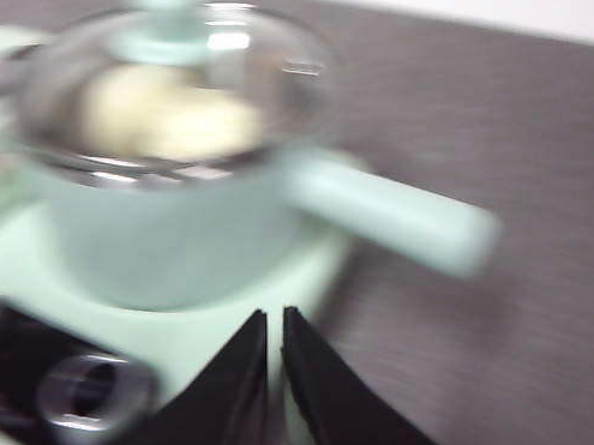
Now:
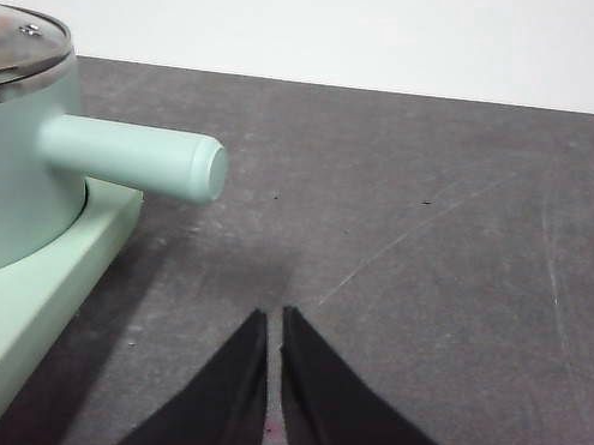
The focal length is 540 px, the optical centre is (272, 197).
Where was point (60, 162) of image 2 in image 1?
[315, 210]
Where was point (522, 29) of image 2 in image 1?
out of view
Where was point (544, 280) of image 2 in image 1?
out of view
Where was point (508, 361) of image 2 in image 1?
out of view
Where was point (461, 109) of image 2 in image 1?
out of view
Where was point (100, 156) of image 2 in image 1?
[357, 215]
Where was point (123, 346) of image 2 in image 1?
hidden
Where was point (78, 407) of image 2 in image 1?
hidden
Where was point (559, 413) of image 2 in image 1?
out of view
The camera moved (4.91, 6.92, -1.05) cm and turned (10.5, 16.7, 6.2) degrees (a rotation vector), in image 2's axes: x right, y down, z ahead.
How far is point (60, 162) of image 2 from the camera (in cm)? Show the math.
Same point in image 1: (315, 210)
Lens distortion: small
Without the rotation = (315, 210) rotated by (-10.5, -16.7, -6.2) degrees = (162, 316)
Shift in y = 316 - 162 = 154 px
Pixels from centre = 316 - 197 = 119 px
Depth = (focal length * move down - pixels from centre * move ahead) / shift = (540 * 6.92 - 119 * (-1.05)) / 154 = (3736.8 - (-124.95)) / 154 = 3861.75 / 154 = 25.1 cm
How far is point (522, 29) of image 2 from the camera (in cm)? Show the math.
Same point in image 1: out of view, so can't triangulate
Estimated depth: about 65.2 cm
